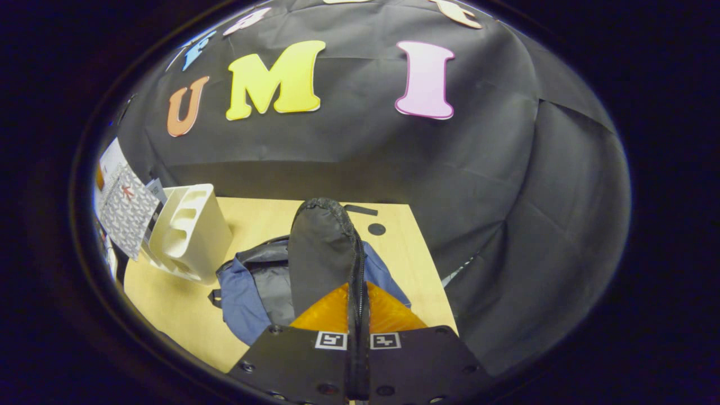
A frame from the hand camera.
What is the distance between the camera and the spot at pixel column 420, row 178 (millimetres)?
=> Estimated at 580 mm.
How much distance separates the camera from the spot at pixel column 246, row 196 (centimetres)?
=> 68.7 cm.
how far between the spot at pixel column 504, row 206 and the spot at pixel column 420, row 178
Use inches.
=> Approximately 15.6 in.
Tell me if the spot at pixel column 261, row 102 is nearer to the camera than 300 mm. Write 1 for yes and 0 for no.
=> 0
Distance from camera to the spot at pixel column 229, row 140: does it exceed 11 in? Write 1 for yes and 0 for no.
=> 1
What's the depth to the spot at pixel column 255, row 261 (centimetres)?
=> It's roughly 38.2 cm from the lens.
